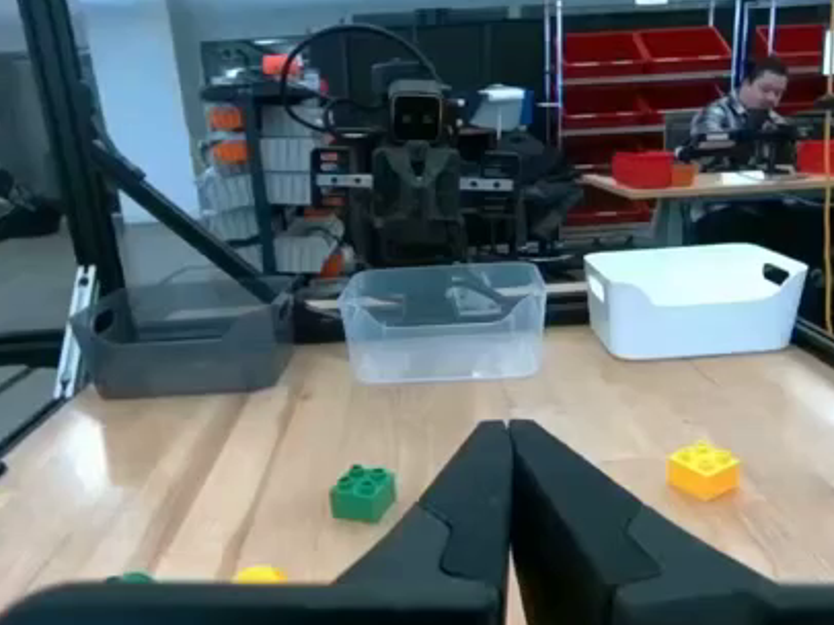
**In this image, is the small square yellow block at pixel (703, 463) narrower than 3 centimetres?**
No.

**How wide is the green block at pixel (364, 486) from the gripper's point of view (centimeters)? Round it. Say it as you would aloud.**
Four centimetres.

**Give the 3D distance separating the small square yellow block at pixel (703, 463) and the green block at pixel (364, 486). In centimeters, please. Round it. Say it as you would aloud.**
Twenty centimetres.

